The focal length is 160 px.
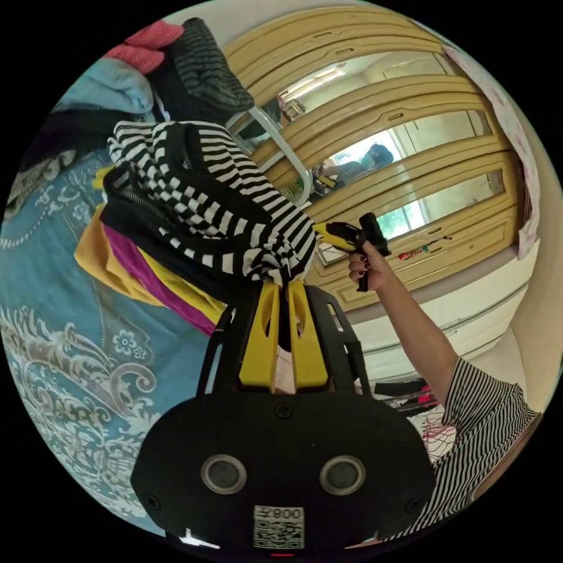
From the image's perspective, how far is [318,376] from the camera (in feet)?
0.21

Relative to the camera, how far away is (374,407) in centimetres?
4.5

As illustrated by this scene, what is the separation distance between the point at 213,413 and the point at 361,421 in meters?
0.05

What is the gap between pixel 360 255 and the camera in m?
0.32

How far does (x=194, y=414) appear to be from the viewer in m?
0.04

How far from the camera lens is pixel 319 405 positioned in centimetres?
4.8

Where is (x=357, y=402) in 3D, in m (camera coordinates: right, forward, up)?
(0.026, 0.048, -0.041)

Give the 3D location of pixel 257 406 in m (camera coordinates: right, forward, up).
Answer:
(-0.009, 0.048, -0.041)

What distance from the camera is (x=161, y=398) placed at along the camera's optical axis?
186 millimetres

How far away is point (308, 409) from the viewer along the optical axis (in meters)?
0.05

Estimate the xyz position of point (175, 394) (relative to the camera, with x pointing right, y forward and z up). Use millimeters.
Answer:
(-179, 204, -177)

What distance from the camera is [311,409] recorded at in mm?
47

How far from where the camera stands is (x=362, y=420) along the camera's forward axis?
1.65 inches
